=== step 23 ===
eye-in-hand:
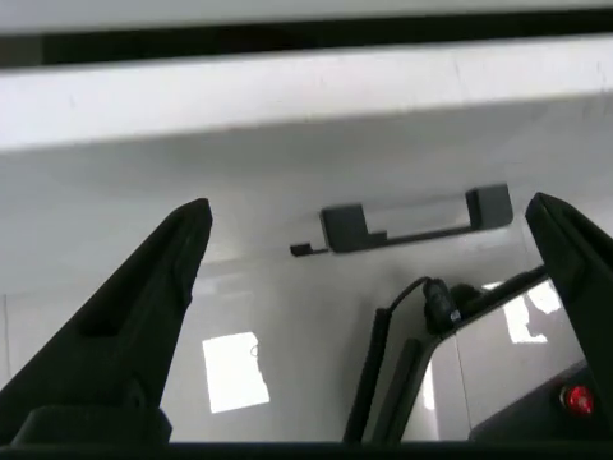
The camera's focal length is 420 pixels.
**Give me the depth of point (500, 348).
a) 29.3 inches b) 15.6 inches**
b

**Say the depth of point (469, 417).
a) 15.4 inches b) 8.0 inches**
a

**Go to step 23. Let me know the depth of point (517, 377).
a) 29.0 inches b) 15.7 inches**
b

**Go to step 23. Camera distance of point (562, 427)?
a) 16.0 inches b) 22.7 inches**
a

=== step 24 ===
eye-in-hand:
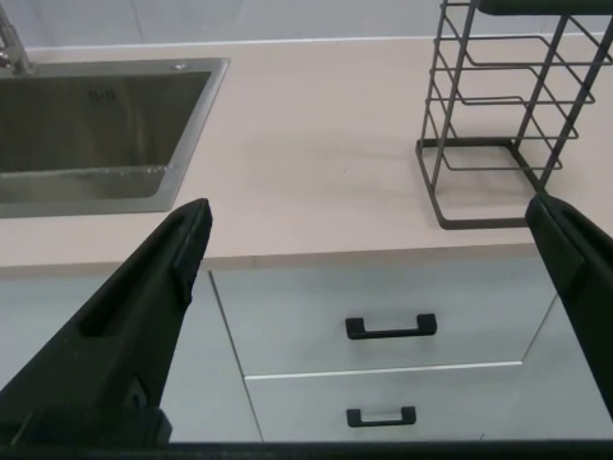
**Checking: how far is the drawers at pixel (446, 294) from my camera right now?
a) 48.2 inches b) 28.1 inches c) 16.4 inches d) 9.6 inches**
c

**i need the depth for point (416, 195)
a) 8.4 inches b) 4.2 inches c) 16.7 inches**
c

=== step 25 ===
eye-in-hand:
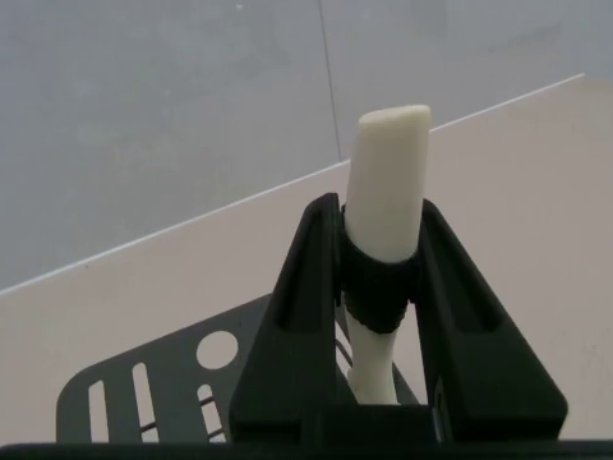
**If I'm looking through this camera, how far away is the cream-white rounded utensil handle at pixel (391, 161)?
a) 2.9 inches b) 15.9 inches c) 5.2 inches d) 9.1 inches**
a

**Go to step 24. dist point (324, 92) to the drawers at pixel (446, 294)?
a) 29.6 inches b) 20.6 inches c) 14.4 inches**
c

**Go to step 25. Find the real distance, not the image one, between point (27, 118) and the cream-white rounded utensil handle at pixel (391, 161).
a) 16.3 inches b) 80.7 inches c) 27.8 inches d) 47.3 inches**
a

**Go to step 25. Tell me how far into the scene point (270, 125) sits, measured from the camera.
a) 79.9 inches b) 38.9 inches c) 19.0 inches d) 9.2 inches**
c

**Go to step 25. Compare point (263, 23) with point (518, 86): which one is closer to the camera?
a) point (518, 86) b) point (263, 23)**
b

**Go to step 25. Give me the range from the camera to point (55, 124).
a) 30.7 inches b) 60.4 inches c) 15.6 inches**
c

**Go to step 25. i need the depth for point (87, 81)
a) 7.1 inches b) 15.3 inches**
b

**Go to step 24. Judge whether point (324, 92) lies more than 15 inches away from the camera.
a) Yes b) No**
a

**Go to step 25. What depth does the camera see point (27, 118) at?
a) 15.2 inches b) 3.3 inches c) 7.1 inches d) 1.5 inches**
a

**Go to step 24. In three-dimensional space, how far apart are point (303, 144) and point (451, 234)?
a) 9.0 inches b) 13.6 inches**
a

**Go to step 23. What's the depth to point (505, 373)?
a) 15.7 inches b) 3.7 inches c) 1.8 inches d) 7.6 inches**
a

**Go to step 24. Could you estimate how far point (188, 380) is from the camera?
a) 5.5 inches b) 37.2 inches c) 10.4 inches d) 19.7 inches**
d

